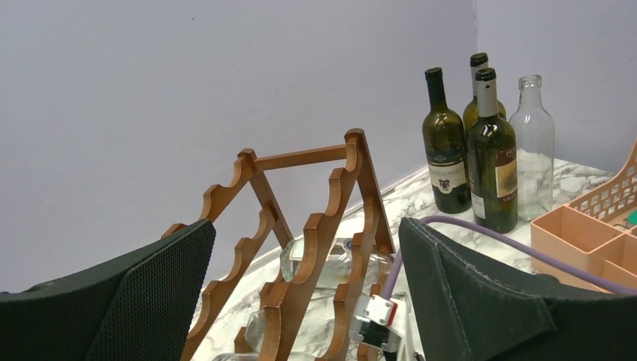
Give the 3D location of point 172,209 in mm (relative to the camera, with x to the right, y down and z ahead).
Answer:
(-293, 49, 637)

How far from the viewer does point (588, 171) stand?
25.80 inches

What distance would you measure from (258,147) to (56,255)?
1.354 feet

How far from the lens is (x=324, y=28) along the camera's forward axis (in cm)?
63.9

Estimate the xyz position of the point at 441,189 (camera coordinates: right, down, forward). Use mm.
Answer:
(241, 11, 654)

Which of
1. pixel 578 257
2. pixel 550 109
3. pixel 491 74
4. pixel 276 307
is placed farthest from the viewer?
pixel 550 109

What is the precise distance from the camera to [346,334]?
1.202 ft

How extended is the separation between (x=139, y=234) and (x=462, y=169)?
63.6 cm

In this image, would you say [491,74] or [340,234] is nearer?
[491,74]

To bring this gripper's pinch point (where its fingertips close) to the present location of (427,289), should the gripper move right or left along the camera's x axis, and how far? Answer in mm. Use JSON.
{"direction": "right", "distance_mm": 45}

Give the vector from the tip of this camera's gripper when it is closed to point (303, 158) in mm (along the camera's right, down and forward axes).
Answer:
(-22, -63, 400)

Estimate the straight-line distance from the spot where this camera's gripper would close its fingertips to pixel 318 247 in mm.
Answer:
184

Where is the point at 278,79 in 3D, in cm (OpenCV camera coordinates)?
(-8.4, -20.5, 63.4)

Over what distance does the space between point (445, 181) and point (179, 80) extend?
0.526 metres

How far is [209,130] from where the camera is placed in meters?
0.614

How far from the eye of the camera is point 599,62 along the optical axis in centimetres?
61.0

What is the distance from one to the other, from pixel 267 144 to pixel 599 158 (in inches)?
27.84

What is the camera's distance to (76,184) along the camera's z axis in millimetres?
553

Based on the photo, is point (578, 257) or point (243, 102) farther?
point (243, 102)

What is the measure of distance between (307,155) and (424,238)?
43.5 centimetres

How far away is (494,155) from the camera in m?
0.513

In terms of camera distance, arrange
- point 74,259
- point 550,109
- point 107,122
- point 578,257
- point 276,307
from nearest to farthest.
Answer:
point 276,307
point 578,257
point 107,122
point 74,259
point 550,109

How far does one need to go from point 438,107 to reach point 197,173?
18.58 inches

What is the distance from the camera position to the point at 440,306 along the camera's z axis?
10.3 centimetres

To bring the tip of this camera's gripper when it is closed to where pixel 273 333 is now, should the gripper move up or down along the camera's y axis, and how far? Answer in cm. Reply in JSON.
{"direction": "down", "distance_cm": 9.9}

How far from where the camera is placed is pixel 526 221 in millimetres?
594

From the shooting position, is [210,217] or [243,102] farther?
[243,102]
